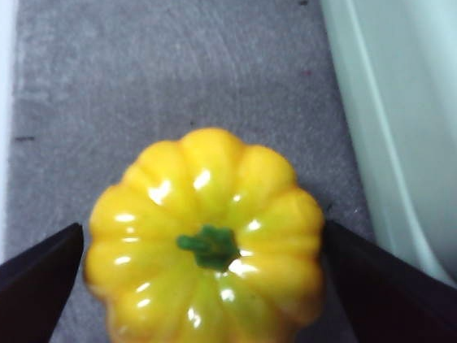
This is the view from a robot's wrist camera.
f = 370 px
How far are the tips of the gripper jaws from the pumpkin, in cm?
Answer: 1.9 centimetres
